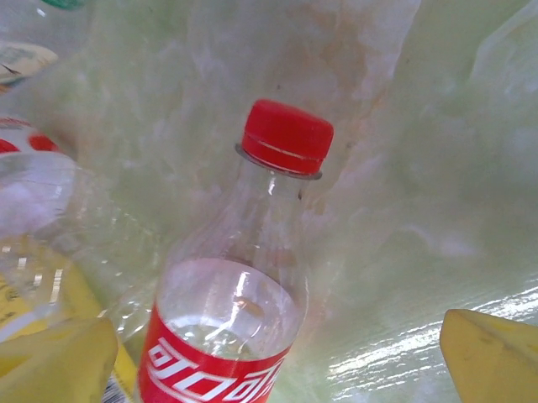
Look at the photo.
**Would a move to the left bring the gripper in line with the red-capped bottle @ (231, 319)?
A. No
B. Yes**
B

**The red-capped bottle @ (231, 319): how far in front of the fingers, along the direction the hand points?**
0.020 meters

